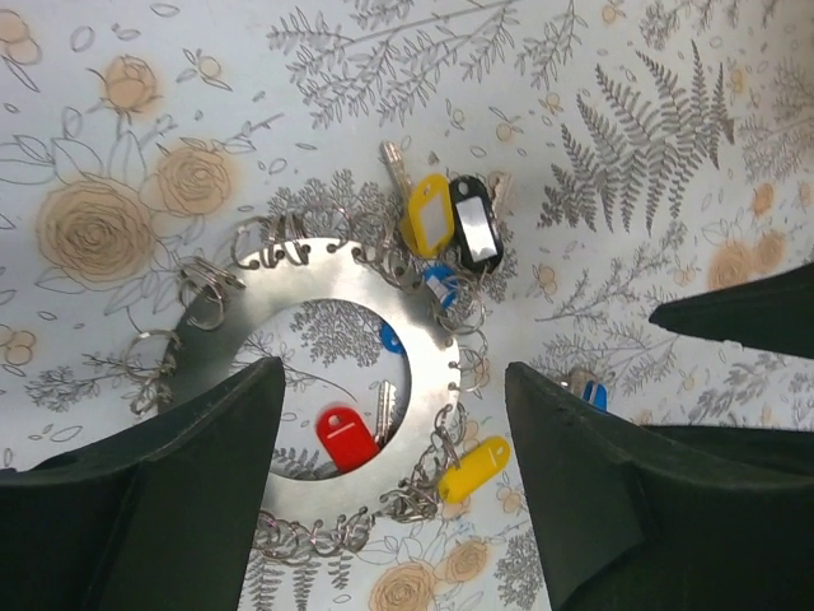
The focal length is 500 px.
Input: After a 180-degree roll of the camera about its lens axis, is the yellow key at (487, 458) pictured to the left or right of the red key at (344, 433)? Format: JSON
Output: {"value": "left"}
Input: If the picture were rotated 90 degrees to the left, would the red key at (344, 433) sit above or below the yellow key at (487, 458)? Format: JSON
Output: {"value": "below"}
